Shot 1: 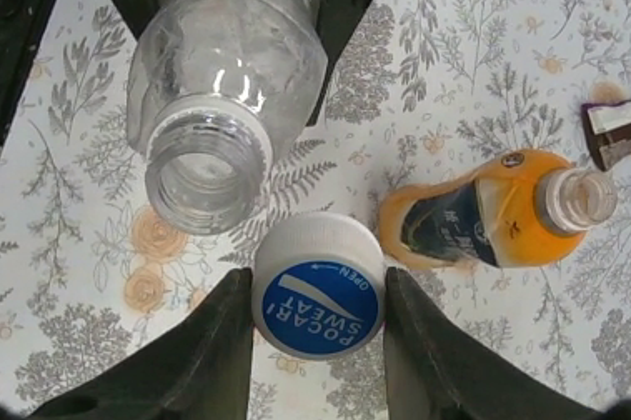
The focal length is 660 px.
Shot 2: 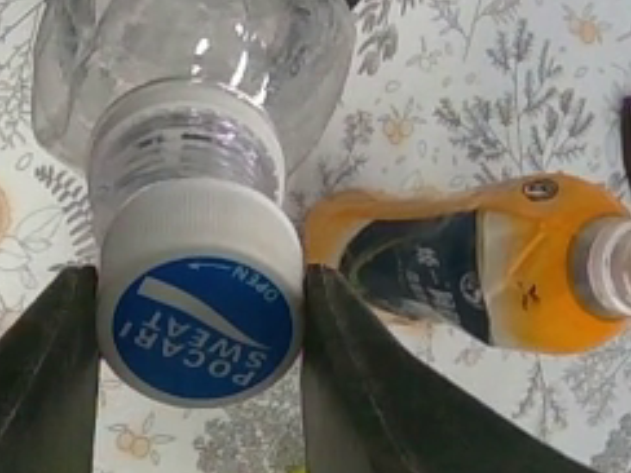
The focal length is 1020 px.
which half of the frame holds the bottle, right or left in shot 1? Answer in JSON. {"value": "right"}
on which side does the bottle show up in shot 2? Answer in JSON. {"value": "left"}
